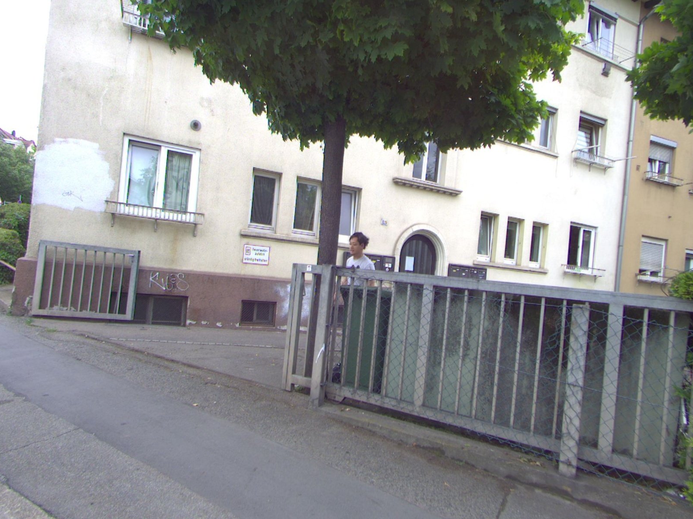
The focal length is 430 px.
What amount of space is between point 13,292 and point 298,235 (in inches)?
199

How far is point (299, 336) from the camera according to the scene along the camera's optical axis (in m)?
8.06

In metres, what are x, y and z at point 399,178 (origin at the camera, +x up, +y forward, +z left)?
(1.65, 9.06, -1.13)

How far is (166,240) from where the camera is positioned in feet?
24.3

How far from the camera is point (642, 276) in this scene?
41.5 ft

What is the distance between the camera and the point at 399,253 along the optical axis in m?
9.18

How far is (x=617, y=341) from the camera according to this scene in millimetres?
2761

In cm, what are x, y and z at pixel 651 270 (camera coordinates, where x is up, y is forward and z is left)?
(-33, 1290, -932)

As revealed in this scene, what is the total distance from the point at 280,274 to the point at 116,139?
3493 mm

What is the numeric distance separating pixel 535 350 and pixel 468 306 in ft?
1.87

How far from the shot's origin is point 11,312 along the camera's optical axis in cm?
642

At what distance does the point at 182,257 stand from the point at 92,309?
1.58m

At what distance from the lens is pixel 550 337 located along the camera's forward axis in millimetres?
3065

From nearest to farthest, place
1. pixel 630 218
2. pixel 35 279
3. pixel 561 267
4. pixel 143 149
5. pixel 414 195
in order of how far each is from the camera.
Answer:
pixel 35 279 → pixel 143 149 → pixel 414 195 → pixel 561 267 → pixel 630 218

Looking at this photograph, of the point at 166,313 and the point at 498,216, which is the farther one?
the point at 498,216

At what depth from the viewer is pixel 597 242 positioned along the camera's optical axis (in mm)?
11954

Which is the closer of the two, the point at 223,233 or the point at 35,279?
the point at 35,279

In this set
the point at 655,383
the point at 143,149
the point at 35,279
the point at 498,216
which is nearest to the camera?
the point at 655,383

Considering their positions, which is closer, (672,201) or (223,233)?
(223,233)

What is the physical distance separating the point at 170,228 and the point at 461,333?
577cm

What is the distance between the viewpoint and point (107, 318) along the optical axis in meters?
6.84

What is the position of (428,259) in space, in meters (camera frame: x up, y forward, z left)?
(0.00, 10.93, -2.10)

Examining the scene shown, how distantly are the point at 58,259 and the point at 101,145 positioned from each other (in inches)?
73.6
